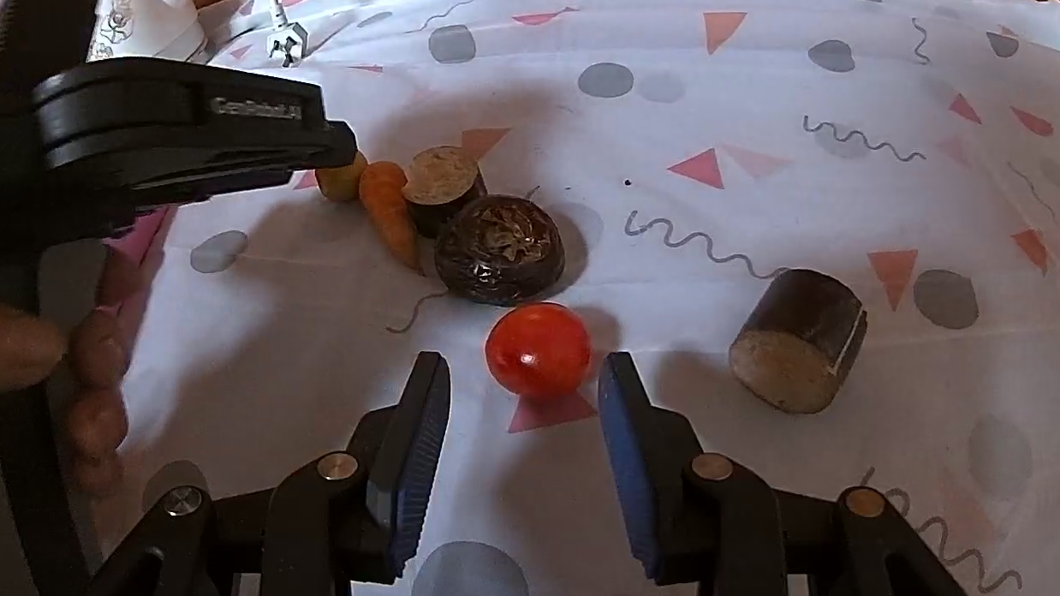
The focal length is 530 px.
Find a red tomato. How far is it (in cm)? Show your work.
Pixel: (538, 352)
Edge pixels: (490, 374), (588, 332)
Size in pixels = √((588 - 490)² + (374 - 332)²) = 107 px
True size ≈ 3.0 cm
Depth = focal length × true size / size in pixels = 530 × 3.0 / 107 = 14.9 cm
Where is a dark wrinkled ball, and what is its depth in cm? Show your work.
Pixel: (499, 252)
Edge pixels: (435, 242), (565, 258)
Size in pixels = √((565 - 435)² + (258 - 242)²) = 131 px
True size ≈ 4.5 cm
Depth = focal length × true size / size in pixels = 530 × 4.5 / 131 = 18.2 cm
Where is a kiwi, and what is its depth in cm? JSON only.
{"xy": [342, 185], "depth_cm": 22.0}
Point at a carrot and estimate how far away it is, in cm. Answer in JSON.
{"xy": [390, 211], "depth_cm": 20.6}
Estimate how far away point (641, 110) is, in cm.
25.4
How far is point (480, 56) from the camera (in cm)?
30.6
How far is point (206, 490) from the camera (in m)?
0.132
